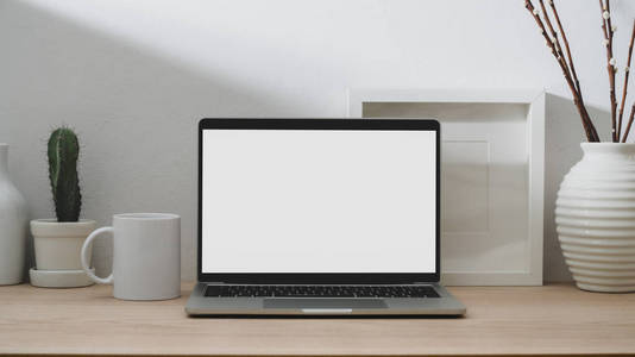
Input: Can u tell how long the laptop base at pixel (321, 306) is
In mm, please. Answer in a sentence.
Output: Tip to tip, the laptop base at pixel (321, 306) measures about 313 mm.
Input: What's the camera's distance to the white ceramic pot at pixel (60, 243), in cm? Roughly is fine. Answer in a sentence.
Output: The white ceramic pot at pixel (60, 243) lies at roughly 129 cm from the camera.
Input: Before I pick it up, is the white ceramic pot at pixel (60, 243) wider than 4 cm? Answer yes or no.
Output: yes
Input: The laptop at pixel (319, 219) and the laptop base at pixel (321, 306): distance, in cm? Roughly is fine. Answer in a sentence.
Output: distance from the laptop at pixel (319, 219) to the laptop base at pixel (321, 306) is roughly 14 cm
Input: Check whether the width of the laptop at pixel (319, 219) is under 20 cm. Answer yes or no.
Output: no
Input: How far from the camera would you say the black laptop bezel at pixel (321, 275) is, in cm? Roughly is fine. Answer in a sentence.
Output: The black laptop bezel at pixel (321, 275) sits 123 cm from the camera.
